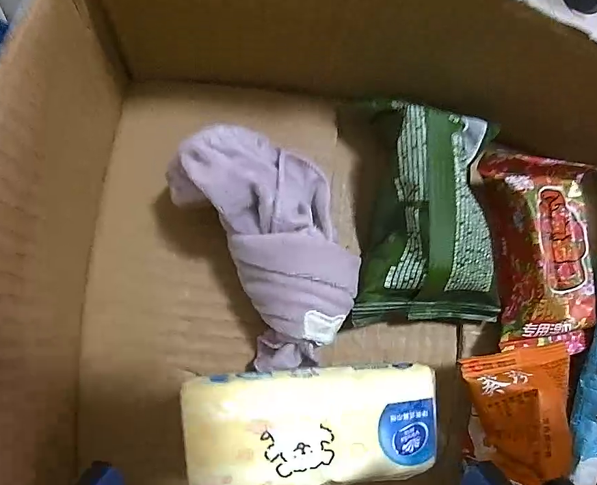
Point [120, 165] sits 22.0 cm from the camera.
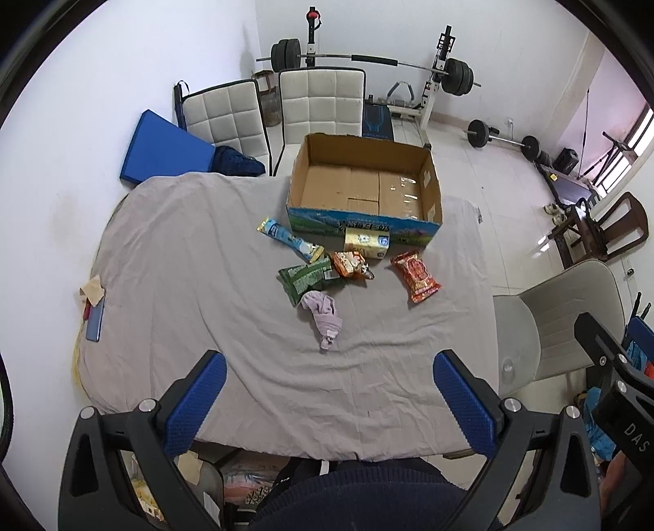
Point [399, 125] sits 192.9 cm from the camera.
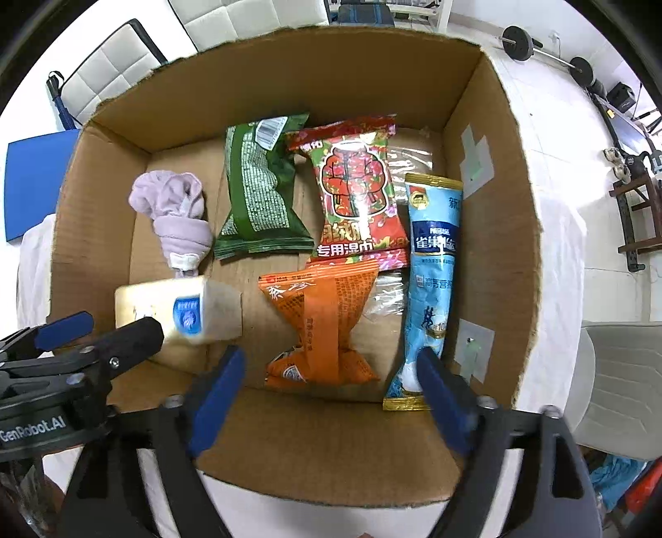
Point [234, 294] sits 19.0 cm from the camera.
